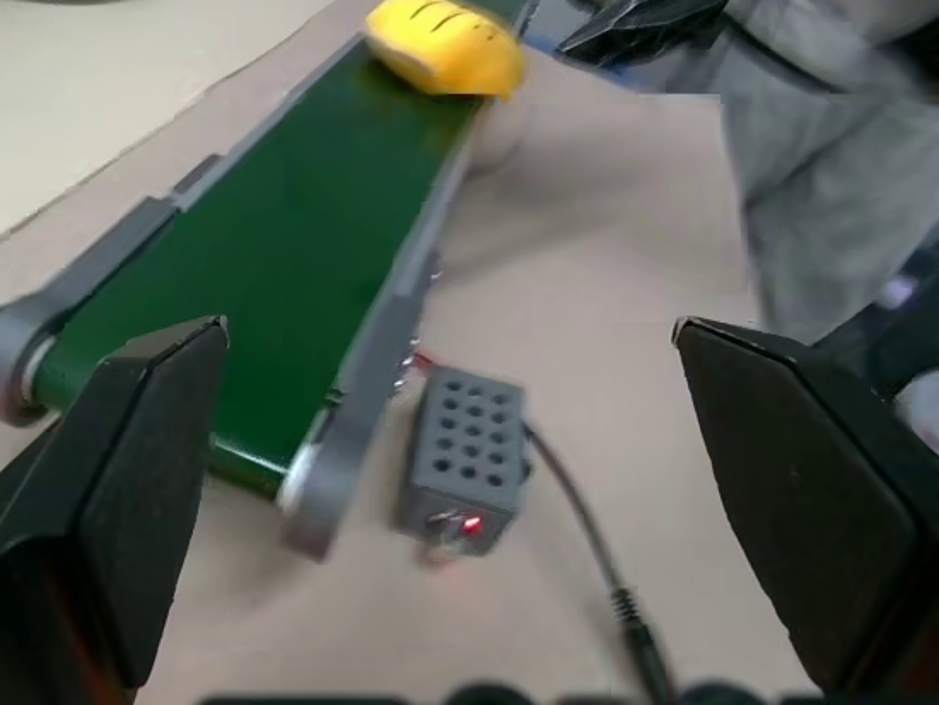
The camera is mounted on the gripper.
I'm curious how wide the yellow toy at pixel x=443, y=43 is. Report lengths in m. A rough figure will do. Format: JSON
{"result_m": 0.05}
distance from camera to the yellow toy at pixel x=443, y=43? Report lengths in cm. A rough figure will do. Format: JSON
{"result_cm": 32}
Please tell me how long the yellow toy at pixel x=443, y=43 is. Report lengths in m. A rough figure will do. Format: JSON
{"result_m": 0.08}
